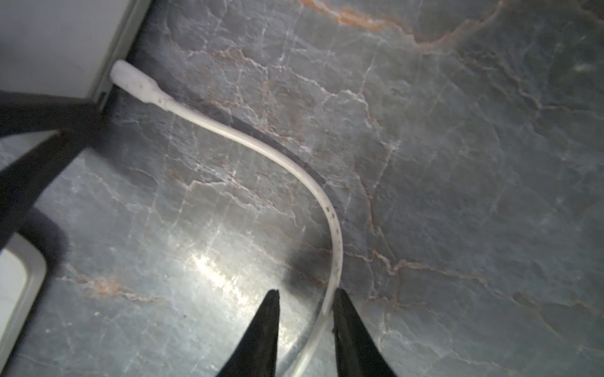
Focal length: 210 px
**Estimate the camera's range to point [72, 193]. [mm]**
110mm.

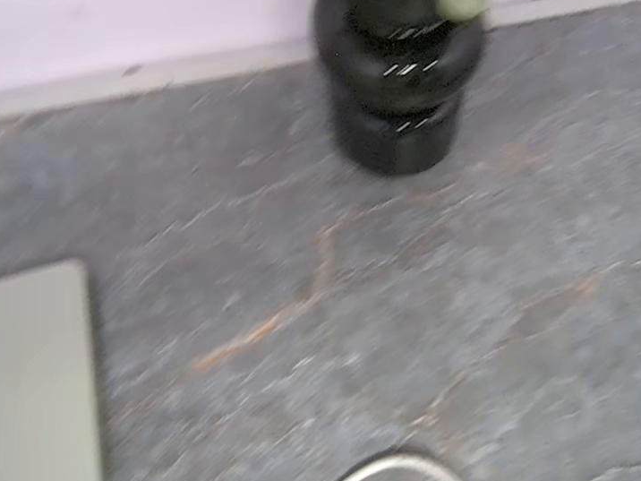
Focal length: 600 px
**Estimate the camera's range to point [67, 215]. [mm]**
409mm.

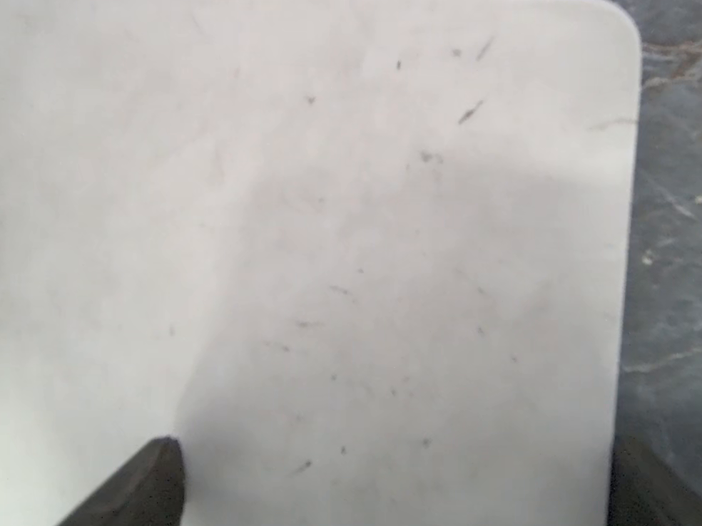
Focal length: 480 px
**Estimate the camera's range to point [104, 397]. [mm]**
108mm.

